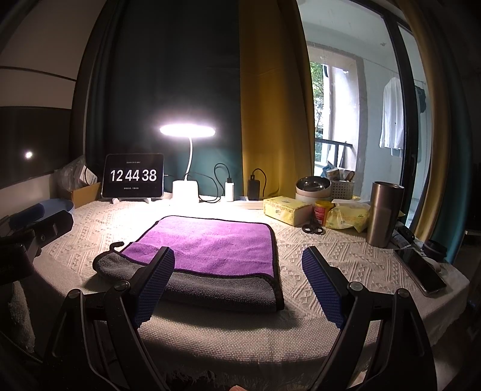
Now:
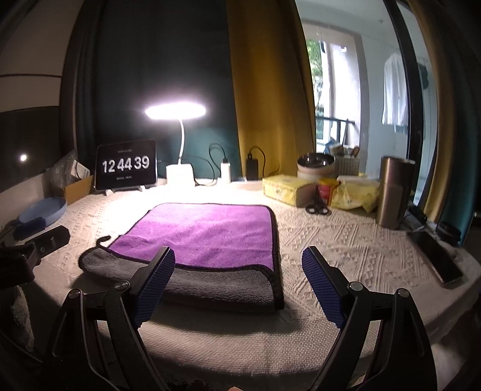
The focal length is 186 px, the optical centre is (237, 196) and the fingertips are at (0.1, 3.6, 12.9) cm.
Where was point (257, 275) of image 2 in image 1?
[260, 282]
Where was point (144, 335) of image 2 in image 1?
[161, 330]
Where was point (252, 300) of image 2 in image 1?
[258, 300]
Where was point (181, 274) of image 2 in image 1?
[193, 279]
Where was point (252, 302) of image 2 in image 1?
[257, 302]
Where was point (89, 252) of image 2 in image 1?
[104, 255]
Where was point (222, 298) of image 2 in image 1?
[232, 299]
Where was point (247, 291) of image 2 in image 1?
[253, 294]
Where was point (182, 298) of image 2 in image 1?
[195, 299]
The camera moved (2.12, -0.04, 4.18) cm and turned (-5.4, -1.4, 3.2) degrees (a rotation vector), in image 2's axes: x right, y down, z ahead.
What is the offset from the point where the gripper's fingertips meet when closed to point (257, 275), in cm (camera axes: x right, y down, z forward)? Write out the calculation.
Same point in image 1: (260, 282)
Lens distortion: too large to triangulate
Depth ≈ 21.6 cm
Right of the camera ≈ 2.5 cm
Down from the camera ≈ 9.8 cm
From the fingertips = (right, down, depth) - fingertips = (2.5, 9.8, 21.6) - (0.1, 3.6, 12.9) = (2.4, 6.2, 8.7) cm
Between the fingers? no
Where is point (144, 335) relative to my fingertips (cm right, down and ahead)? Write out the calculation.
Same point in image 1: (161, 330)
Lens distortion: too large to triangulate
Depth ≈ 13.5 cm
Right of the camera ≈ -9.8 cm
Down from the camera ≈ 14.5 cm
From the fingertips = (right, down, depth) - fingertips = (-9.8, 14.5, 13.5) - (0.1, 3.6, 12.9) = (-9.9, 10.9, 0.6) cm
Between the fingers? no
